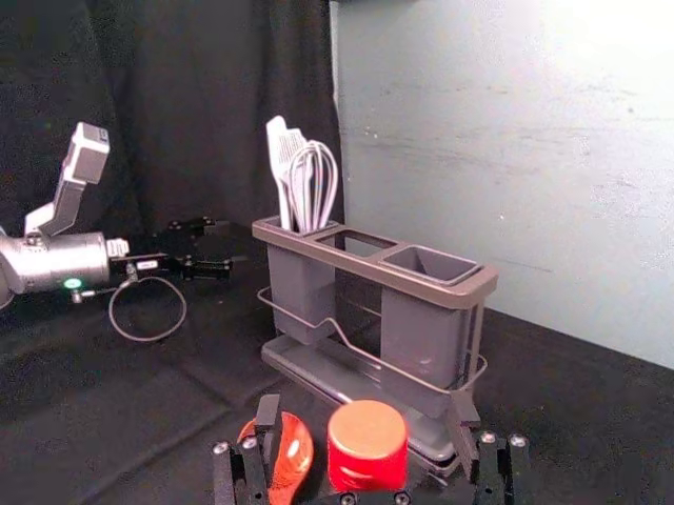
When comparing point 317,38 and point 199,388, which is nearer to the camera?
point 199,388

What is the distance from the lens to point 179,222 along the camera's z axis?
1.734 feet

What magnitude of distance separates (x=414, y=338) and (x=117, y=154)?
75.6 centimetres

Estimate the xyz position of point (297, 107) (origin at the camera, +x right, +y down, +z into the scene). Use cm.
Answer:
(-9.0, -33.8, 96.0)

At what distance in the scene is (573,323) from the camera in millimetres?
791

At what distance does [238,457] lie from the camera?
0.127 meters

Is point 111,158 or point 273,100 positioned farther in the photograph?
point 273,100

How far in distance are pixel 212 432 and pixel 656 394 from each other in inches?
17.04

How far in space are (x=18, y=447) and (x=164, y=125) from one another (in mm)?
646

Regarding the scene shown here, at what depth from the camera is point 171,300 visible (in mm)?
593

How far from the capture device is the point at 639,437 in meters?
0.361

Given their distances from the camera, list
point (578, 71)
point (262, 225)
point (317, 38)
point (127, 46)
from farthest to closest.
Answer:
point (317, 38) → point (127, 46) → point (578, 71) → point (262, 225)

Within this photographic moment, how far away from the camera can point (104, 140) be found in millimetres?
378

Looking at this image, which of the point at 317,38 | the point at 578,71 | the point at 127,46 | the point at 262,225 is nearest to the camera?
the point at 262,225

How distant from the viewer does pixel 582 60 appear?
25.73 inches

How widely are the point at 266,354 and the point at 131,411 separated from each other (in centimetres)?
14.6

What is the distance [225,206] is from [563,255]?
0.722 meters

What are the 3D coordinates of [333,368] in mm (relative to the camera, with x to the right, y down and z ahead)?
(-3, 121, 436)

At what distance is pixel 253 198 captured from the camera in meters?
0.992

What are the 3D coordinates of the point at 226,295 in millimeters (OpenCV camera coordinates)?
(-160, 61, 607)

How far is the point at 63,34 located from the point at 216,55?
26.3 centimetres

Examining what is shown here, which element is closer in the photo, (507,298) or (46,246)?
(46,246)

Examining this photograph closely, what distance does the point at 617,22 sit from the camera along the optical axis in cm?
61.0
